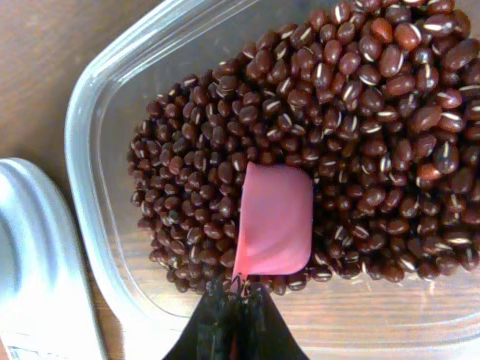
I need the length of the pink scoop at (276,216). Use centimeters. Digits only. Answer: 3.6
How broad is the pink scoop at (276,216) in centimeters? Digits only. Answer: 2.3
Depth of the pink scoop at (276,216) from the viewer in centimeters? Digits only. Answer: 10.3
